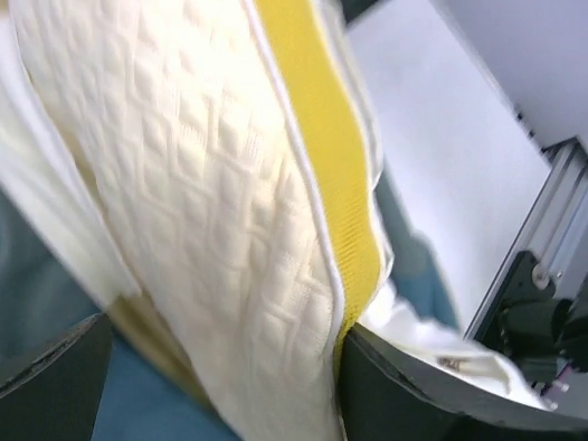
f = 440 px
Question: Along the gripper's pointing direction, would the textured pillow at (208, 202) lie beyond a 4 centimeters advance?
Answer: no

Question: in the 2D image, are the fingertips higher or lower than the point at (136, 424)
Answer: higher

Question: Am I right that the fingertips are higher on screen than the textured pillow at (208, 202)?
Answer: no

